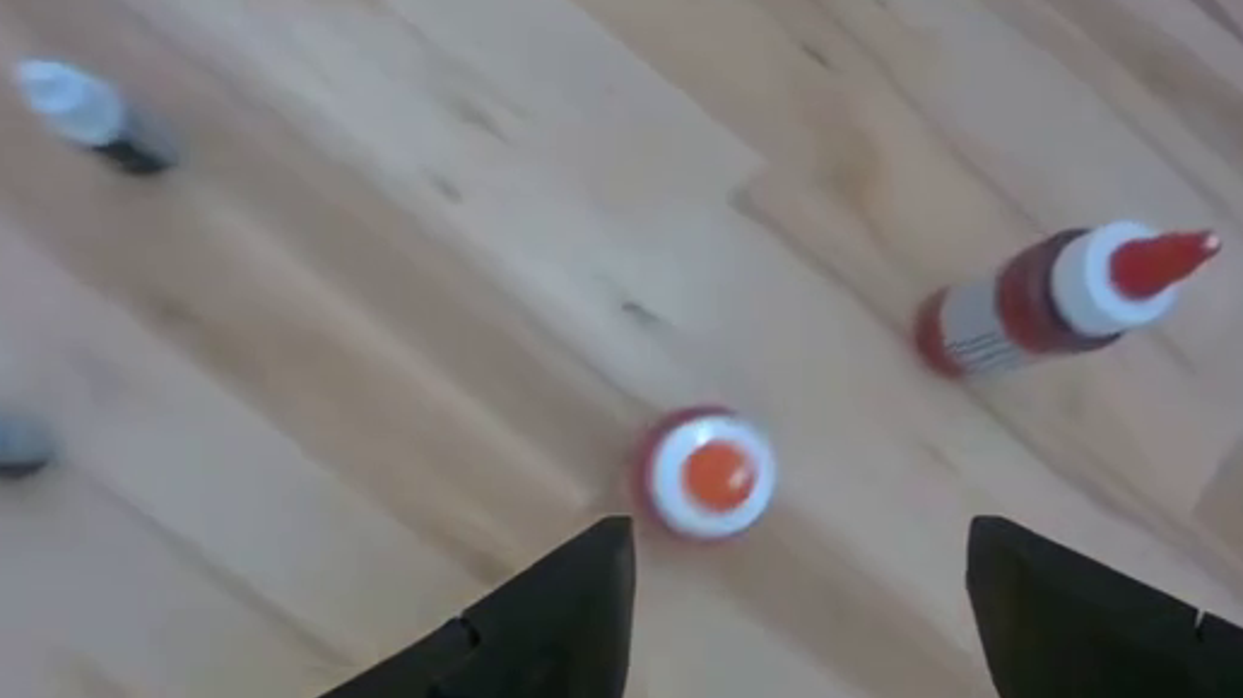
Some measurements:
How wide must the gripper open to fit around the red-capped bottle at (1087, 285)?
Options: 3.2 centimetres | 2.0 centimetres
3.2 centimetres
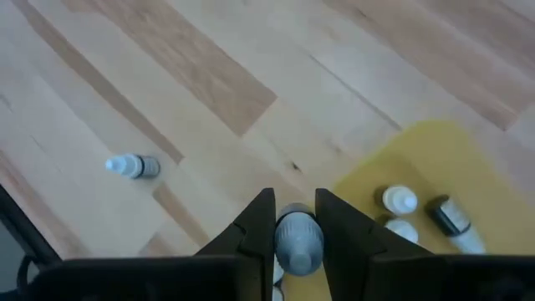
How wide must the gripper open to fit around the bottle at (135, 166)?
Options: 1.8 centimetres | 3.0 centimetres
1.8 centimetres
